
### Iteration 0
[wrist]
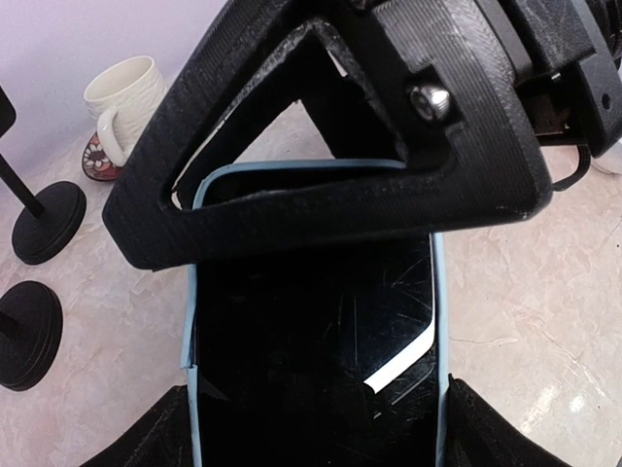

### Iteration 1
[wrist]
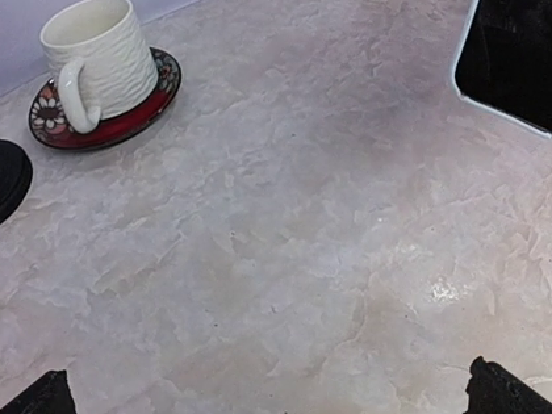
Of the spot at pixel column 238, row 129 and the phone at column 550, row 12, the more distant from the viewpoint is the spot at pixel column 238, row 129.
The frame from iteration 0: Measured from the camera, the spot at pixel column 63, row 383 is 22 centimetres away.
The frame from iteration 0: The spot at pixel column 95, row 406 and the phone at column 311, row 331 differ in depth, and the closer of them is the phone at column 311, row 331.
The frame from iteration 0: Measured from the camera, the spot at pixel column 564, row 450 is 16 centimetres away.
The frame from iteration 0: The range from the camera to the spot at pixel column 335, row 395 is 9 centimetres.
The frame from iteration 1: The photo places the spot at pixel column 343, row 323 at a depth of 28 centimetres.
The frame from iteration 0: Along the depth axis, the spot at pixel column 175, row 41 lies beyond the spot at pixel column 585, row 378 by 28 centimetres.
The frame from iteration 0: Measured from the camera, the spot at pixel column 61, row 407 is 20 centimetres away.
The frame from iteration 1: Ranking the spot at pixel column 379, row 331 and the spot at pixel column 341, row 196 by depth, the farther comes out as the spot at pixel column 341, row 196.
